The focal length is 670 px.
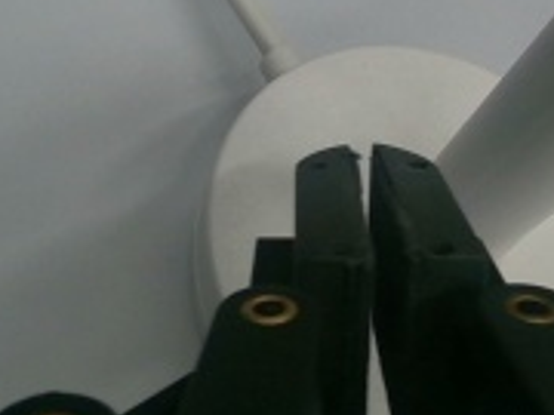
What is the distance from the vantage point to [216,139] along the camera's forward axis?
174mm

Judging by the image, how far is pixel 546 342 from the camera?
0.07 meters

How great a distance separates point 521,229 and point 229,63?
0.357 ft

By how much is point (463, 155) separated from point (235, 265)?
2.07 inches

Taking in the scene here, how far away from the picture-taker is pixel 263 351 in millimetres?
64

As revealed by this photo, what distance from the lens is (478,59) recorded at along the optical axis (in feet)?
0.68

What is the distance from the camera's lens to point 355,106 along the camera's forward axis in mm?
152

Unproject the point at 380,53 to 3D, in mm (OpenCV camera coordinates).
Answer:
(25, -38, 161)

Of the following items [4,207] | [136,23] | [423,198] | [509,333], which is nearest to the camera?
[509,333]

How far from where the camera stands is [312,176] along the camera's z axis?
0.10m

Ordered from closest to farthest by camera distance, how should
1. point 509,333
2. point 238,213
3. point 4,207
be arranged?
1. point 509,333
2. point 238,213
3. point 4,207

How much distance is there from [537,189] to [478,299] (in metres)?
0.02

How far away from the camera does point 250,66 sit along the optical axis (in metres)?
0.19

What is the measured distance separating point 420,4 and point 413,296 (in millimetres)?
159

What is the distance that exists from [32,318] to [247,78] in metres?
0.08

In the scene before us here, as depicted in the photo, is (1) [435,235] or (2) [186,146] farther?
(2) [186,146]

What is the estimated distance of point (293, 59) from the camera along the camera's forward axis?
0.17m

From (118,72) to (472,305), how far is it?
13.0cm

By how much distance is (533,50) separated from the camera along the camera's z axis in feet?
0.31

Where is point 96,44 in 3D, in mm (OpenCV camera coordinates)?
(-49, -44, 179)

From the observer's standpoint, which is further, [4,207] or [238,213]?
[4,207]

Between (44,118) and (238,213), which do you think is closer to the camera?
(238,213)

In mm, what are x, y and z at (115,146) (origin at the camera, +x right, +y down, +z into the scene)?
(-40, -16, 168)
